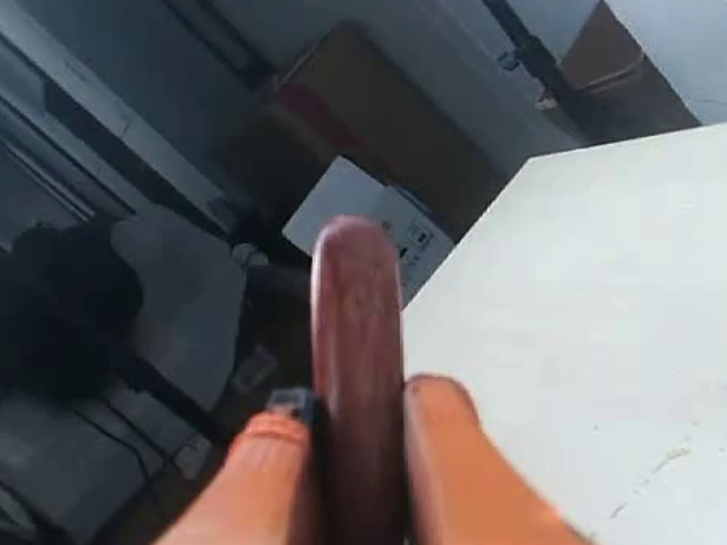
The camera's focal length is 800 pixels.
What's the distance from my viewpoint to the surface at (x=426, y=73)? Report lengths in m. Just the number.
1.64

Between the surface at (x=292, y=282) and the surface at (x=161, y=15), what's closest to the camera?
surface at (x=292, y=282)

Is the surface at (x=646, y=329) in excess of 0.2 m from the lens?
Yep.

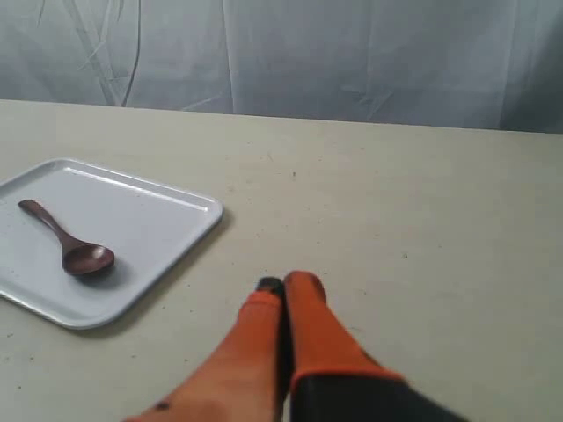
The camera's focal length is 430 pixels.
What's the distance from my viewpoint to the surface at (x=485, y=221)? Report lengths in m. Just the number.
0.45

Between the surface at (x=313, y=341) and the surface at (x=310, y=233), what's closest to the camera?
surface at (x=313, y=341)

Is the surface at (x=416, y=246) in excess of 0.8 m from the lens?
Nope.

